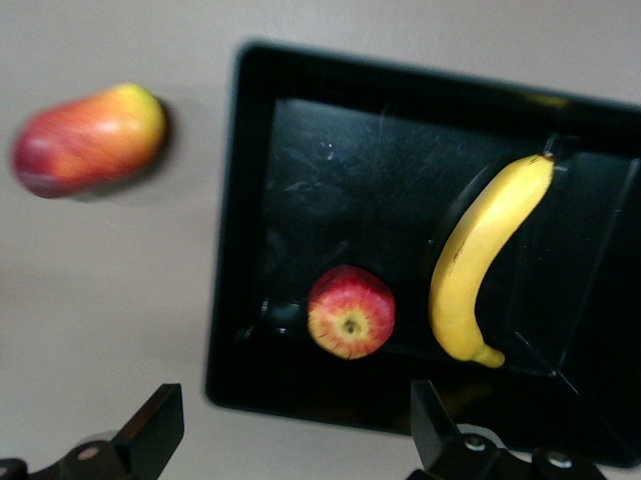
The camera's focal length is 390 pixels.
Operator: What depth would a depth sensor at the camera report for the banana @ (x=479, y=259)?
Robot: 12.0 inches
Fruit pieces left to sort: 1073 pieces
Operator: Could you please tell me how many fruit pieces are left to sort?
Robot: There are 1073 pieces left to sort.
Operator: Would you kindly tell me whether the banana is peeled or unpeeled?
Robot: Unpeeled
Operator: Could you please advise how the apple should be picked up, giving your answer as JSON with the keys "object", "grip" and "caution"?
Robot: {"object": "apple", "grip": "hold it gently around its sides", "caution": "avoid squeezing hard, as it may bruise or roll away"}
Operator: what is distance of point (x=271, y=169) to the camera
Robot: 12.8 inches
Operator: From where this photo was taken, how far away is the apple @ (x=349, y=312)?
Robot: 11.5 inches
Operator: Tell me how far into the scene point (x=92, y=433) sits, measured from the camera.
Robot: 16.0 inches
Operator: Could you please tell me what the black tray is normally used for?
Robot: Holding or carrying items
